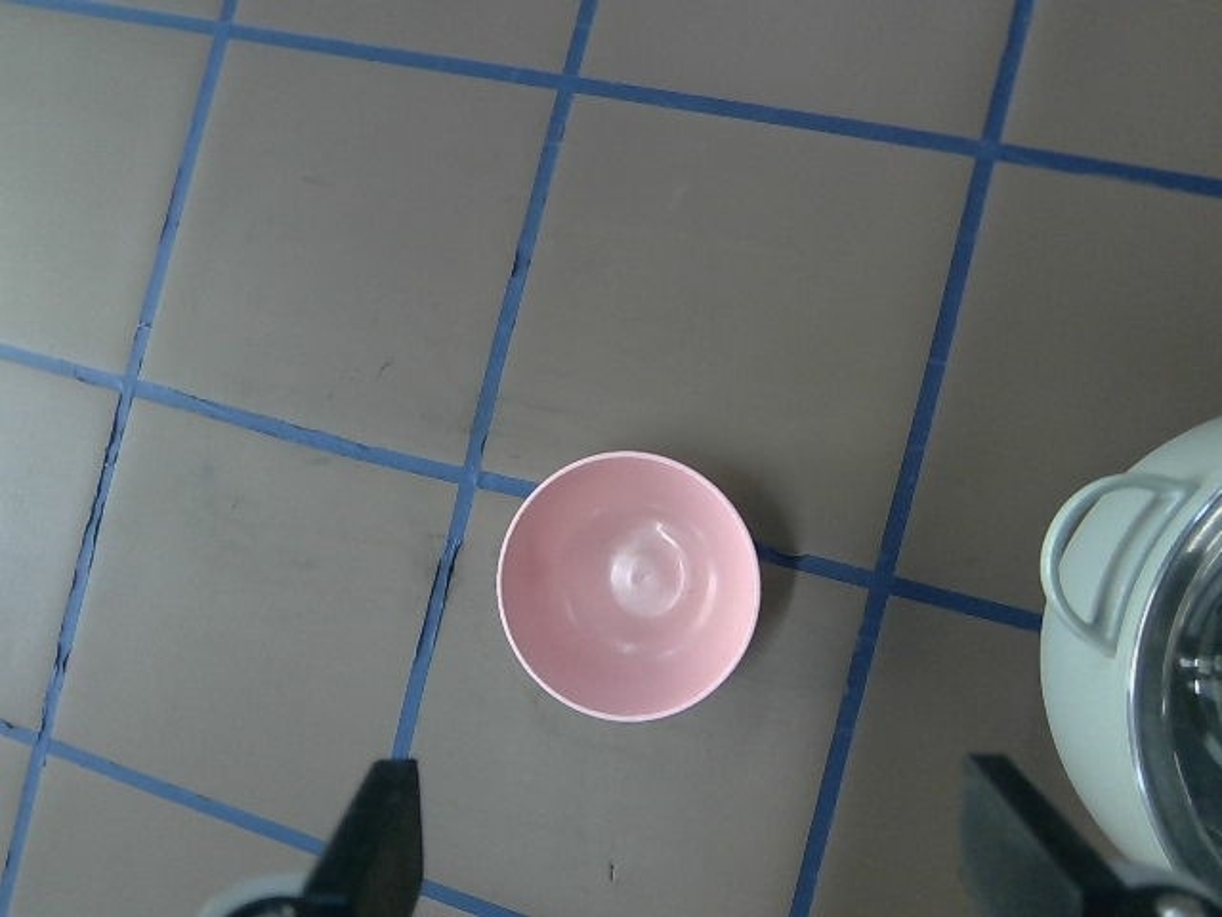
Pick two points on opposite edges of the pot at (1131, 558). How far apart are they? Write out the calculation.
True size ≈ 16.2 cm
Edge pixels: (1131, 470), (1131, 858)
Size in the image = 858 - 470 = 388 px
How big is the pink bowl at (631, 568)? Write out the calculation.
True size ≈ 13.5 cm
Edge pixels: (628, 451), (628, 719)
Size in the image = 719 - 451 = 268 px
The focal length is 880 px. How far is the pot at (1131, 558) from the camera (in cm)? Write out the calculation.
Depth = focal length · true size / size in the image = 880 · 16.2 / 388 = 36.7 cm
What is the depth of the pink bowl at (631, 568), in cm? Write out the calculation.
Depth = focal length · true size / size in the image = 880 · 13.5 / 268 = 44.3 cm
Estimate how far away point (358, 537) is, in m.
0.54
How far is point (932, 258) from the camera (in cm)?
47.5
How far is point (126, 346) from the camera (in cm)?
57.6
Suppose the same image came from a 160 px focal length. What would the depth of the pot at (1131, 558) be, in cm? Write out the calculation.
Depth = focal length · true size / size in the image = 160 · 16.2 / 388 = 6.7 cm
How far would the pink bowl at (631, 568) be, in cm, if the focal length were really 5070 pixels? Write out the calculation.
Depth = focal length · true size / size in the image = 5070 · 13.5 / 268 = 255.4 cm
